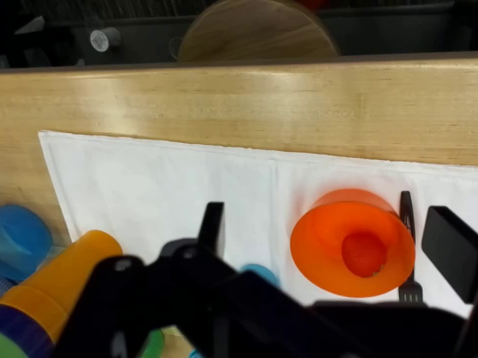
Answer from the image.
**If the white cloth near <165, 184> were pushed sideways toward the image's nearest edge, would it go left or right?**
left

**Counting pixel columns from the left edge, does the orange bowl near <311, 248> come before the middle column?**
no

